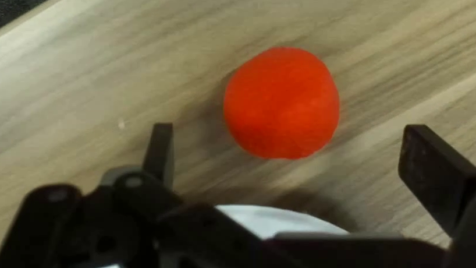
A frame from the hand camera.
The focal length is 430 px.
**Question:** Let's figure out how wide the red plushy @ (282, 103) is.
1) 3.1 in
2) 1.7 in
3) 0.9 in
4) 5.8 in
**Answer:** 2) 1.7 in

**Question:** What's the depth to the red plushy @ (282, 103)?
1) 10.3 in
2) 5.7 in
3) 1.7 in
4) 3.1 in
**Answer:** 2) 5.7 in

